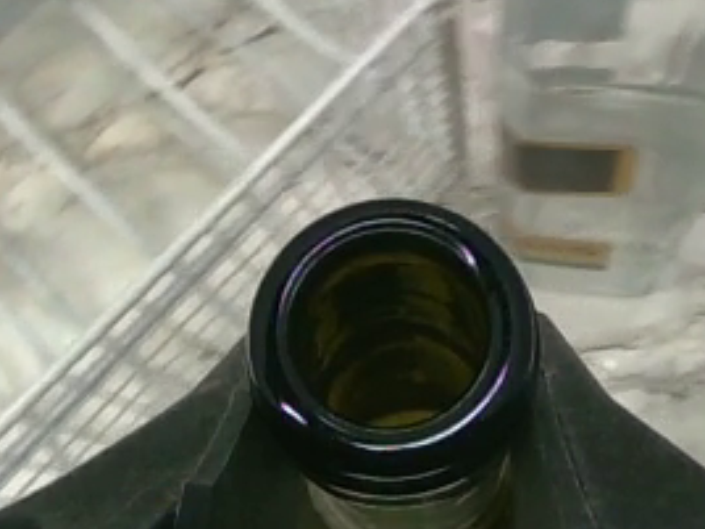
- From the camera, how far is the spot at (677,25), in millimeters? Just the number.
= 204
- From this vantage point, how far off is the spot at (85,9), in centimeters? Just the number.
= 45.9
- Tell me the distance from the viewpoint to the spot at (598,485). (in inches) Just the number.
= 3.3
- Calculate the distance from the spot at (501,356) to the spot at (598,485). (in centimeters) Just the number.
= 3.5
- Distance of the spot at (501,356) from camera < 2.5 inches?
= no
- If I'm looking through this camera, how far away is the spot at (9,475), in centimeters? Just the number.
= 27.6
